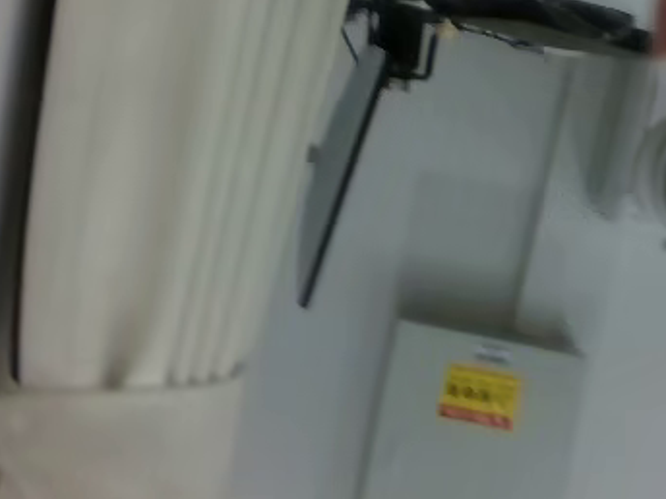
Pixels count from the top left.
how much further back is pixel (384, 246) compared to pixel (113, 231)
The gap is 2.69m.

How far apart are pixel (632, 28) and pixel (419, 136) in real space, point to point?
approx 1.76m

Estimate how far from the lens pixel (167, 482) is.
It's 0.83m away.

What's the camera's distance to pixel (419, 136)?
3.42m, roughly.

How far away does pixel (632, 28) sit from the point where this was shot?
It's 1.67m away.

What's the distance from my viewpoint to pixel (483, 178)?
It's about 3.42m away.

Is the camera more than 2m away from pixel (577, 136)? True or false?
true

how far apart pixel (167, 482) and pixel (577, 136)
~2.72m

